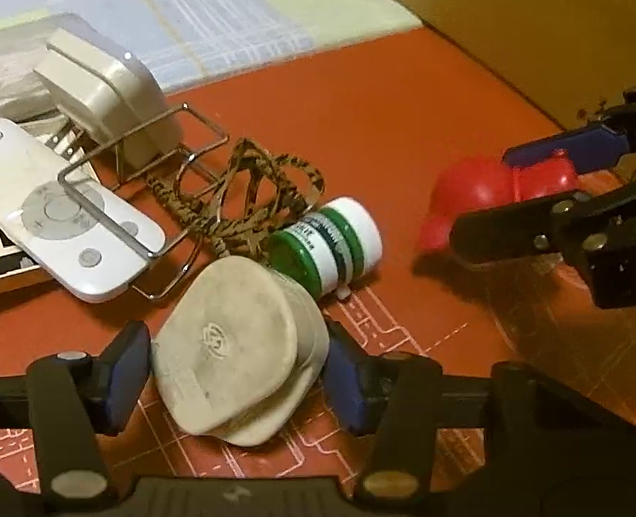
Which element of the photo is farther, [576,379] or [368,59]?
[368,59]

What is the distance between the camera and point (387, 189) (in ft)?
0.826

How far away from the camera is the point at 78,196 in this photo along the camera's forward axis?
0.589ft

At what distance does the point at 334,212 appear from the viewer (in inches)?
7.81

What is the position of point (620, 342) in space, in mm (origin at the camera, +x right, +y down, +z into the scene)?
(140, 41, 215)

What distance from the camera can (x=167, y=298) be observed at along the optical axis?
199 mm

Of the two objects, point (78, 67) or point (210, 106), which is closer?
point (78, 67)

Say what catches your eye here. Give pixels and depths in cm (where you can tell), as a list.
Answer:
- beige rounded case (229,363): 13.7 cm
- patterned cord (243,192)
- green-and-white pill bottle (331,238): 19.1 cm
- wire rack (143,171)
- white remote (43,206): 17.7 cm
- beige plug adapter (101,92): 19.0 cm

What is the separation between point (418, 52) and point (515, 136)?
90 mm

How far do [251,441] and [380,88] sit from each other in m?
0.223

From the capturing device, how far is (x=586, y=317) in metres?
0.221

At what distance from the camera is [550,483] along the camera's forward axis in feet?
0.206

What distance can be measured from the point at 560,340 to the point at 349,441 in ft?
0.338

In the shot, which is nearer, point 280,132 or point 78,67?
point 78,67

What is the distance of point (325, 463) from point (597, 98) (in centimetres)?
24.2

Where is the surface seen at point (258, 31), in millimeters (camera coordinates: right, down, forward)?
(-36, -145, 318)

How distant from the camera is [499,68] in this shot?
1.044 feet

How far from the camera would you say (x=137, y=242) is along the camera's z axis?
0.174 meters
